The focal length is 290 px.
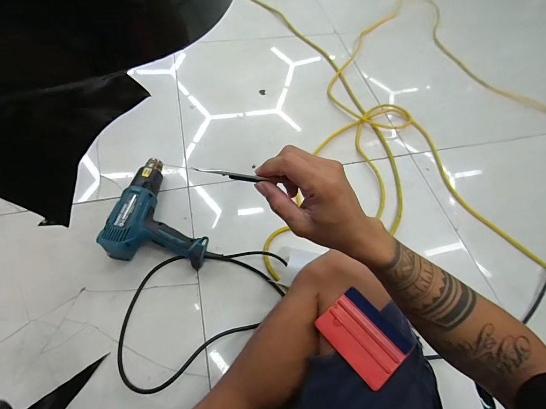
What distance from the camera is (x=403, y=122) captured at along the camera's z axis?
0.852 metres

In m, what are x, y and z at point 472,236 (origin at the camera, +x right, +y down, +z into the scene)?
(0.463, 0.074, 0.669)

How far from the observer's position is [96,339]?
51.0cm

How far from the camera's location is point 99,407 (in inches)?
18.27

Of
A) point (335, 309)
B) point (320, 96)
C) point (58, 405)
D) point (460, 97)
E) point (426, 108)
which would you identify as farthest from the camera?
point (426, 108)

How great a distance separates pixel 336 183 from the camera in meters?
0.244

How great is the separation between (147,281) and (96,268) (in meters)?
0.105

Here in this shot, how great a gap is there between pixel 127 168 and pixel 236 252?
35.2 cm

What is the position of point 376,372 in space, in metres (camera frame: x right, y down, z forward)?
(0.122, 0.199, 0.341)

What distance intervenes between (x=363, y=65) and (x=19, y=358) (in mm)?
2084

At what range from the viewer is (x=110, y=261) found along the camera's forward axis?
58.3cm

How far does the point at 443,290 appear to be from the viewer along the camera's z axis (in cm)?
28.0

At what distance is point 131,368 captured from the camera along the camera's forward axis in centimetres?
48.7

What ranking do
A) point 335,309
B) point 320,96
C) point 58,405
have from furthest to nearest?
point 320,96
point 58,405
point 335,309

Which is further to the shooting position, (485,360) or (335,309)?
(335,309)

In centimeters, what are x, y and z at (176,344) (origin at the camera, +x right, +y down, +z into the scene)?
(-17.4, 25.3, 51.7)

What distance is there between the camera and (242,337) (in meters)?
0.528

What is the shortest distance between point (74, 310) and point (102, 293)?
0.171ft

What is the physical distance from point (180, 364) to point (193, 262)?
0.579ft

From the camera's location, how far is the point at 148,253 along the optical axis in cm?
60.0

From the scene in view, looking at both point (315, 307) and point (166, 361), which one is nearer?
point (315, 307)

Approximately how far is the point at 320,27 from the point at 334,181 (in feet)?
3.664
